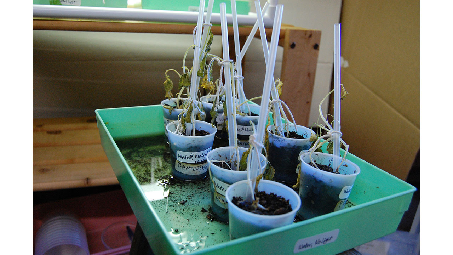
Does the plastic cup at <224, 180> measure less than 4 cm from side to side? -> No
Camera-wise, the wooden support post or the plastic cup at <224, 180>, which is closer? -> The plastic cup
Now find how far the wooden support post at <300, 71> is from the white plastic straw at <264, 101>. -> Approximately 43.0 cm
will need to grip the white plastic straw at <264, 101>, how wide is it -> Approximately 0.6 cm
how far away is the white plastic straw at <264, 101> from the camera in this shot -> Approximately 34.0 cm
